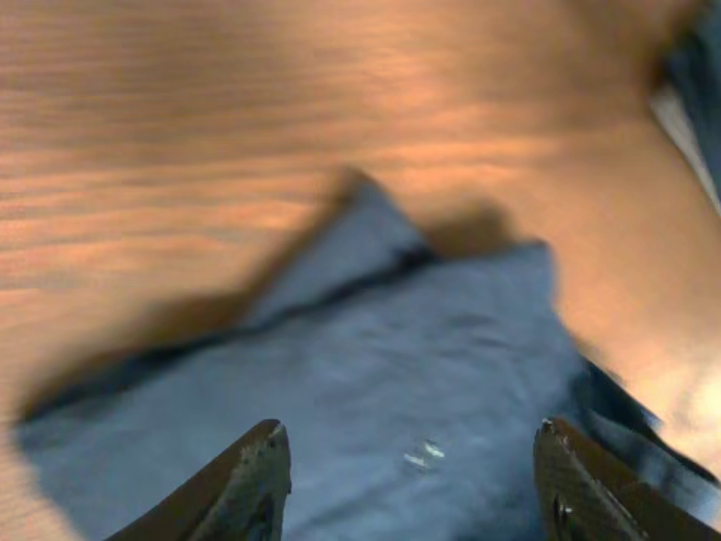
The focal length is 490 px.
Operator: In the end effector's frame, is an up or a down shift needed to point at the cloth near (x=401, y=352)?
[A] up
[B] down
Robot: B
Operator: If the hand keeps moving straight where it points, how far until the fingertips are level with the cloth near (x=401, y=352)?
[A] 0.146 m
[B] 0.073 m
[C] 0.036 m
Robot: A
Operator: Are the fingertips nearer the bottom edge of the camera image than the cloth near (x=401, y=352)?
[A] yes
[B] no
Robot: A
